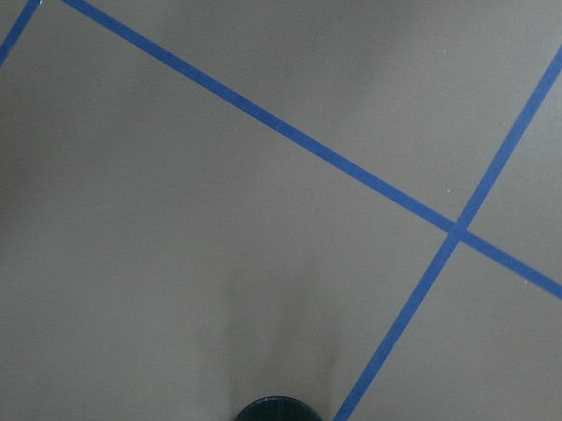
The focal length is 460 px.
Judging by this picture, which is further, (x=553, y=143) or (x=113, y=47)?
(x=113, y=47)

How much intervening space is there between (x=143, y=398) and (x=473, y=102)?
0.357 metres

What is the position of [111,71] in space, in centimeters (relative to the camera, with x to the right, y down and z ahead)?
(-14.1, -11.6, 38.7)

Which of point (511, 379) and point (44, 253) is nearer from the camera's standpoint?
point (511, 379)

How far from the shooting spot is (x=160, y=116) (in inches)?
15.08

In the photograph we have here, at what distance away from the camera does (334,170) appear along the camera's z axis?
1.224 feet

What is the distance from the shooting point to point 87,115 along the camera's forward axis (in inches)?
15.23

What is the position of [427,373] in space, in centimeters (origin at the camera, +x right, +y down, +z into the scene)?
(11.5, 12.9, 36.3)

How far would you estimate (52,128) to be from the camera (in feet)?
1.273

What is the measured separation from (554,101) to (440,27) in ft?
0.352

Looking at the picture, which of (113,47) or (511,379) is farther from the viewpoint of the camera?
(113,47)

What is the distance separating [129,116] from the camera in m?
0.385

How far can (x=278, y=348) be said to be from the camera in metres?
0.370

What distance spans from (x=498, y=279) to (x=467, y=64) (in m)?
0.172

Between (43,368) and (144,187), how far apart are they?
0.171m

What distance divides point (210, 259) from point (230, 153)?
0.087 meters

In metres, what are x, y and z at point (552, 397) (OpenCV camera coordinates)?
(0.211, 0.146, 0.357)

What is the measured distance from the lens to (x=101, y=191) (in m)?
0.384

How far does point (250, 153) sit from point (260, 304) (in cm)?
12.2

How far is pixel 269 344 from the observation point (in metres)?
0.371

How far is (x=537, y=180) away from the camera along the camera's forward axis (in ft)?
1.191
